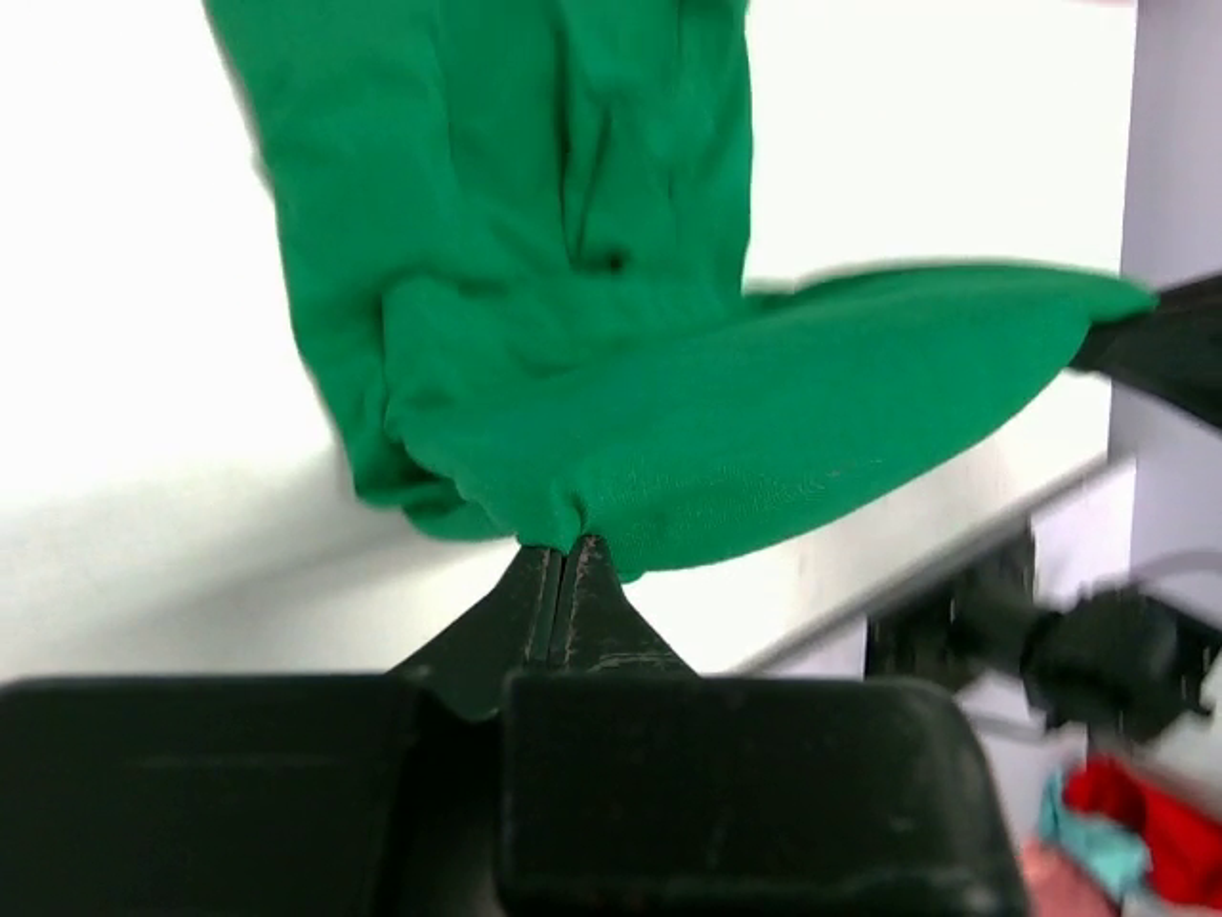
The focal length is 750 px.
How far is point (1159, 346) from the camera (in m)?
0.219
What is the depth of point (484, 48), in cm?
27.1
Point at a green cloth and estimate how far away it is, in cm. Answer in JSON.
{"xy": [510, 180], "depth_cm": 29.1}
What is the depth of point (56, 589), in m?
0.232
